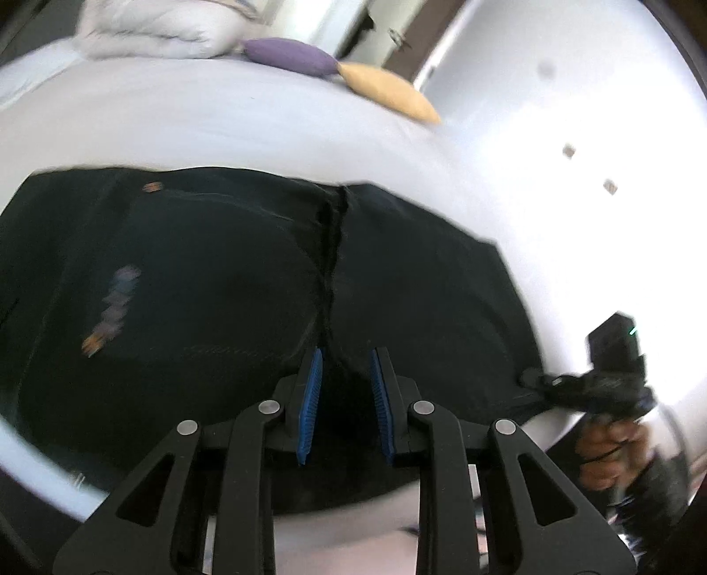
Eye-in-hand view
Where in the image do you see an orange pillow, and how far from the camera (in cm)?
column 389, row 89, 85cm
What's the camera's distance to the white bed sheet near column 220, row 124 in cm? Roughly is fine. Answer in a sentence.
The distance from the camera to the white bed sheet near column 220, row 124 comes out to 34cm.
Please verify whether the lens is less than 10cm from point column 339, row 251. True or false?
False.
